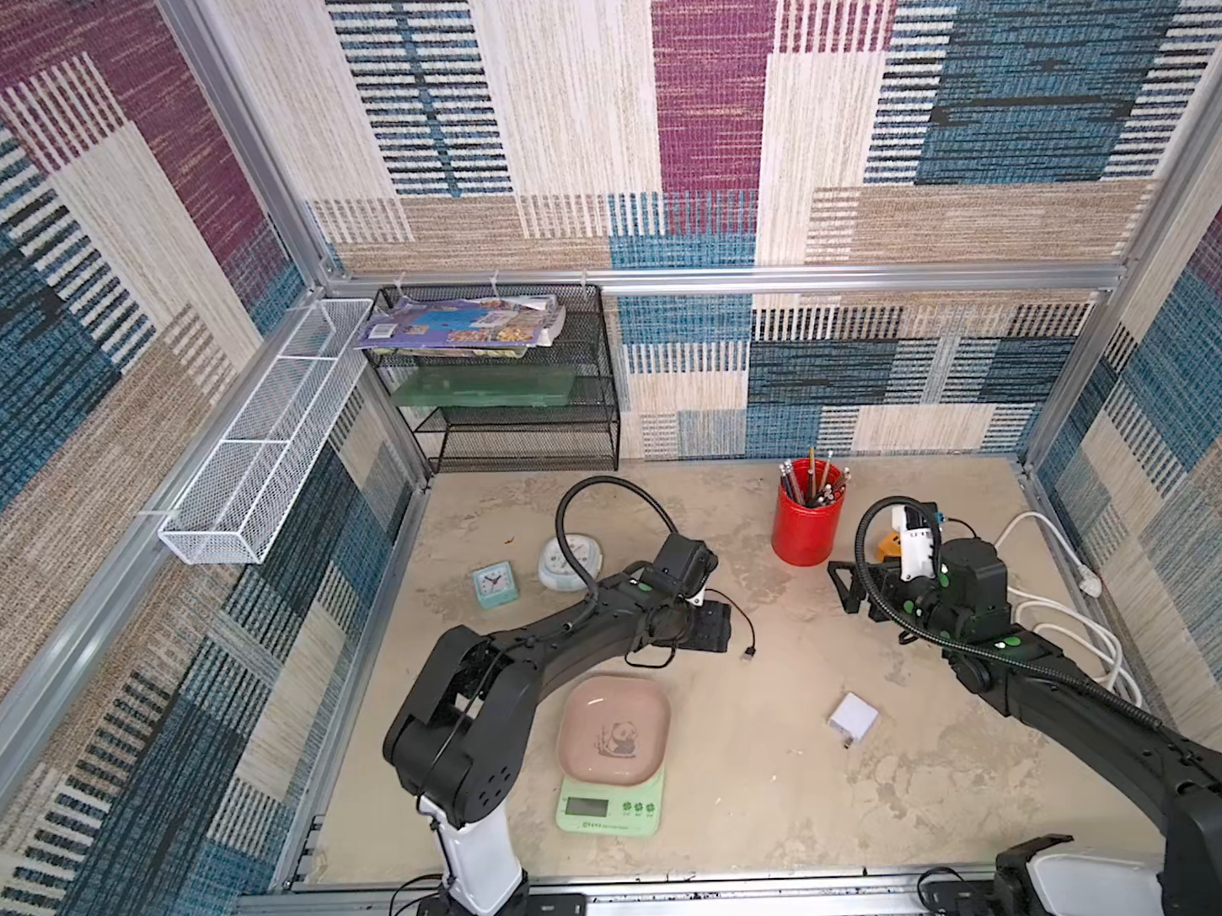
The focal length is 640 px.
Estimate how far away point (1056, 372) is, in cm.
112.4
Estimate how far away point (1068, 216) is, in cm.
91.1
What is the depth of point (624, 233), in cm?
91.8
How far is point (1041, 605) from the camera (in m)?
1.018
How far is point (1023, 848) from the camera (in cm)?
70.0
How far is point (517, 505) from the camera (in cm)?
118.1
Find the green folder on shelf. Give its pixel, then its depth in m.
(426, 385), 1.013 m
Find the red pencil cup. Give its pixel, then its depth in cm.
(803, 541), 103.7 cm
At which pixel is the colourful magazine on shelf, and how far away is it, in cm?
(466, 323), 84.3 cm
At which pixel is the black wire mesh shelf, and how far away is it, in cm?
(555, 402), 96.2 cm
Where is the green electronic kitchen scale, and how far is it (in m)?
(640, 806), 0.818 m
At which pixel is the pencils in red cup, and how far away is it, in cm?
(811, 489), 103.6 cm
